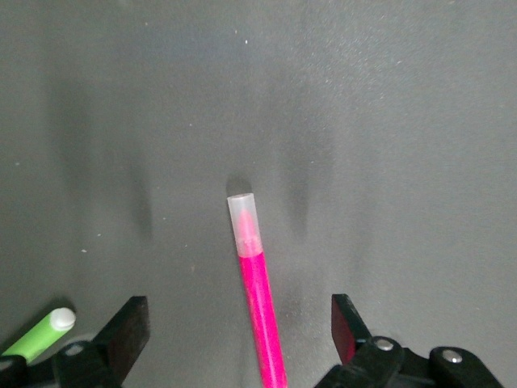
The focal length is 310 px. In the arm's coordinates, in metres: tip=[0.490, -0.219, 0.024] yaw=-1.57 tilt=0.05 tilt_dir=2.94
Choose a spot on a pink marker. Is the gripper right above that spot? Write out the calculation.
Pink marker: at (258, 300)
Spot straight below the gripper: (244, 294)
Offset right in the image ≈ 0.009 m
Offset up in the image ≈ -0.002 m
Image right, in the arm's axes = (cos(yaw), sin(yaw)) = (cos(-1.57), sin(-1.57)) = (0.001, -1.000)
Image up, in the arm's axes = (-sin(yaw), cos(yaw)) = (1.000, 0.001)
Move = offset right × image right + offset up × image up = 0.009 × (0.001, -1.000) + (-0.002) × (1.000, 0.001) = (-0.002, -0.009) m
Target = tip + move = (0.490, -0.219) + (-0.002, -0.009) = (0.488, -0.228) m
Distance to move = √((-0.002)² + (-0.009)²) = 0.009 m
Lined up (within 0.02 m)? 0.009 < 0.02, so yes
